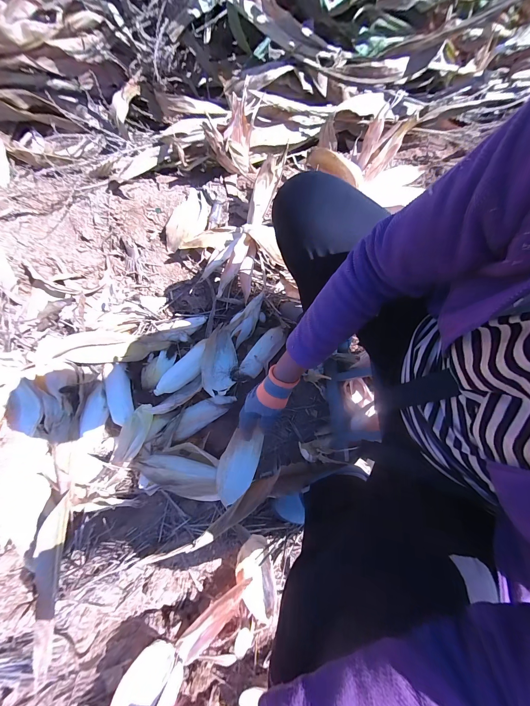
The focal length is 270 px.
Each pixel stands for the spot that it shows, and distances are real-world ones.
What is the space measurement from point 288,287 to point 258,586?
26.51 inches

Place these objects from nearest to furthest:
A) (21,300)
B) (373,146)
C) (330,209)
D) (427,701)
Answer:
1. (427,701)
2. (330,209)
3. (373,146)
4. (21,300)

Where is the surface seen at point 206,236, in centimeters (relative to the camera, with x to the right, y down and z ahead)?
(-16.6, -33.2, 76.6)

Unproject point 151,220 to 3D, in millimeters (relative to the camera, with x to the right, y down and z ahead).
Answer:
(-324, -376, 766)

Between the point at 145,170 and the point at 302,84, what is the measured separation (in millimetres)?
554

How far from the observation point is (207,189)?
774 mm

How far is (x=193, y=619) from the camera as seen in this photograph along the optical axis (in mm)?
571

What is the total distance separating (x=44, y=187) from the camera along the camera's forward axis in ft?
2.730

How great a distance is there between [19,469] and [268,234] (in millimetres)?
875

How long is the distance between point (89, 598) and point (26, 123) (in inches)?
54.41

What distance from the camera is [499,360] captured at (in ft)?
0.714

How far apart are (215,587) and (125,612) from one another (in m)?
0.206

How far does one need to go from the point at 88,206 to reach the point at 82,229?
6.6 cm

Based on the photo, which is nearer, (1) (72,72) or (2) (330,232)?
(2) (330,232)

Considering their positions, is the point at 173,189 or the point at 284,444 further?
the point at 173,189

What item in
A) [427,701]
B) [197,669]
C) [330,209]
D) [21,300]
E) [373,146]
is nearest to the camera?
[427,701]

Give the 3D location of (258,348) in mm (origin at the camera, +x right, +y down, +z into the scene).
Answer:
(-19, -11, 728)

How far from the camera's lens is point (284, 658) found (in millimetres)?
276

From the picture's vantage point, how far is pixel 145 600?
58.6 centimetres

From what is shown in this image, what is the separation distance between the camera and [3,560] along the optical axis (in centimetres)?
59.2

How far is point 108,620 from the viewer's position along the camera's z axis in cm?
58.5

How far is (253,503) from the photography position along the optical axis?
489 millimetres

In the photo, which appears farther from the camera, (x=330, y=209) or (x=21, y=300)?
(x=21, y=300)
